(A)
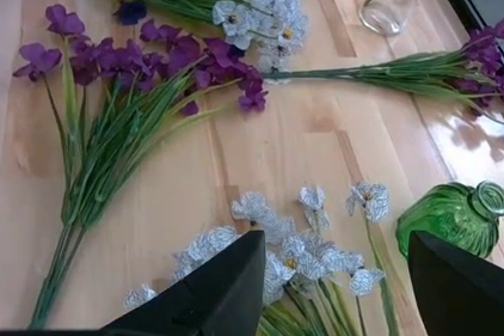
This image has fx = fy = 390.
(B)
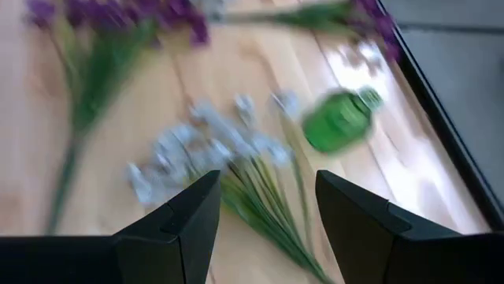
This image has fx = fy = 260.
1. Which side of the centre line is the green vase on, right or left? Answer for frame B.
right
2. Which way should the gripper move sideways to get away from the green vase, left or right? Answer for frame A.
left
